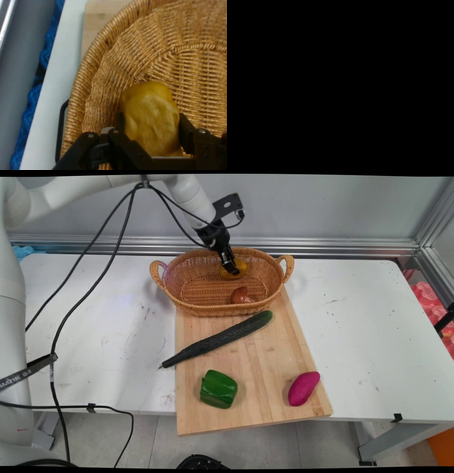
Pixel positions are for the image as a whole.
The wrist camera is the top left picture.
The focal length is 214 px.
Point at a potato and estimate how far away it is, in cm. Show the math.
Pixel: (152, 113)
Endpoints: (124, 122), (179, 117)
Size in pixels = √((179 − 124)² + (122 − 117)²) = 55 px
Actual size ≈ 4.1 cm
Distance from the camera = focal length × actual size ÷ size in pixels = 214 × 4.1 ÷ 55 = 16.0 cm
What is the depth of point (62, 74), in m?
0.272
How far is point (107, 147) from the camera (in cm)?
13.0
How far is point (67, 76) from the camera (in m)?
0.271
